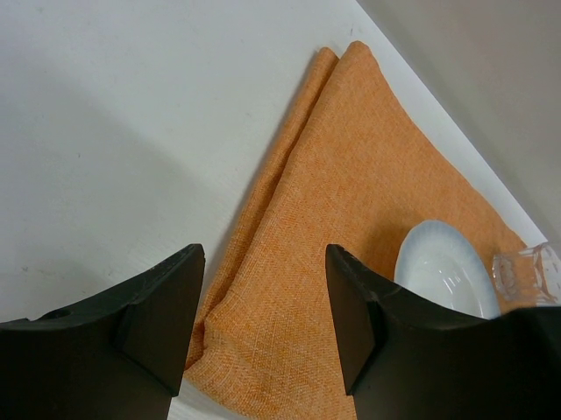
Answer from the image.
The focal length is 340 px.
<question>What's the fingertip-to-target distance if the target is the orange woven cloth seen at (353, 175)?</question>
<answer>20.8 cm.</answer>
